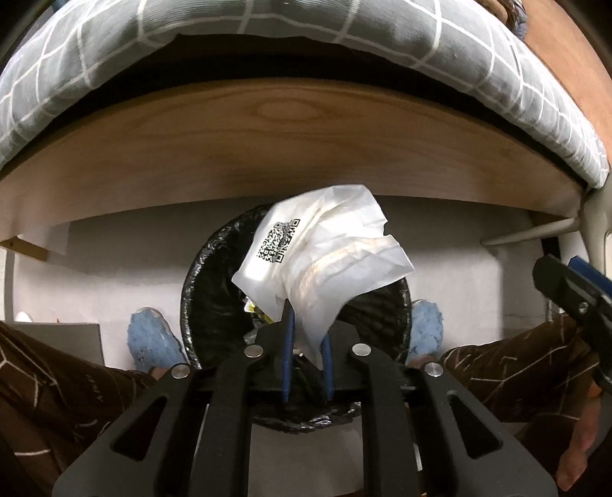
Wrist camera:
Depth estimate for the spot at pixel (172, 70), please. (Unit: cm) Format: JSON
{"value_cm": 9.8}
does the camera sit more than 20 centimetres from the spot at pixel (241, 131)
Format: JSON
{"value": false}
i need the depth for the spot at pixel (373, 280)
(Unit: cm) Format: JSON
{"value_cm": 10.2}
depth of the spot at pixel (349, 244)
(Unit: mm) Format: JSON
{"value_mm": 111}
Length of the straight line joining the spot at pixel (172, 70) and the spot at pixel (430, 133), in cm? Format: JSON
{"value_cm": 21.5}
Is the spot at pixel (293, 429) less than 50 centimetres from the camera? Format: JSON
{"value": true}
